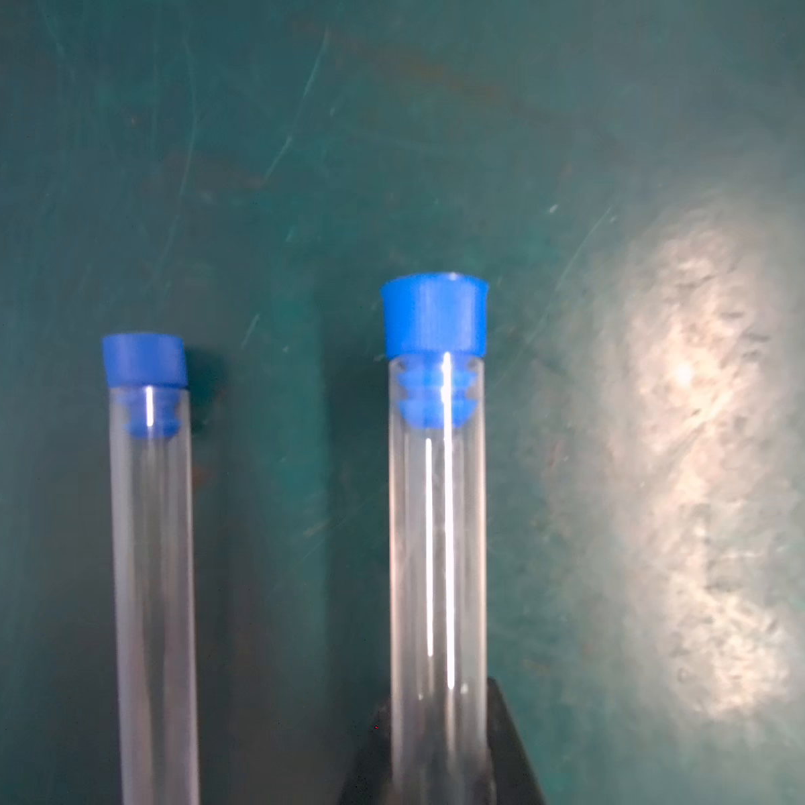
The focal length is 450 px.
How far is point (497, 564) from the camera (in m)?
0.100
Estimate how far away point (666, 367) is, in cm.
9.8
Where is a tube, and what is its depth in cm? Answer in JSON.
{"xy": [141, 356], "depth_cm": 9.3}
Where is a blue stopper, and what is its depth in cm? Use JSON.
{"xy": [436, 306], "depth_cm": 7.0}
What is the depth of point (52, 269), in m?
0.108
